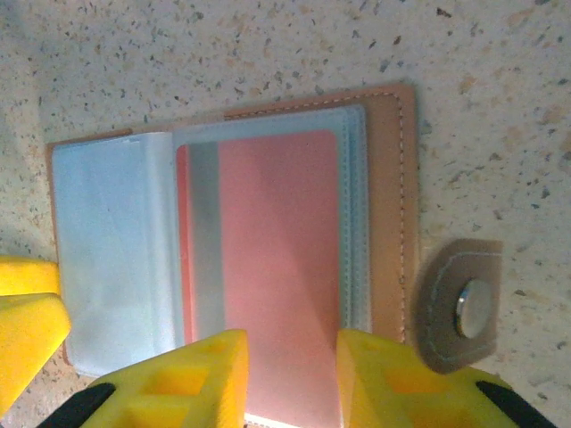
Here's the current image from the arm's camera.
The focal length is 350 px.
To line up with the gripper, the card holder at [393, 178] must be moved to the left in this image.
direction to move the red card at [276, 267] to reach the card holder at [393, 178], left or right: right
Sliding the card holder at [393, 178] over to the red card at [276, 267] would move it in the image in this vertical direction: down.
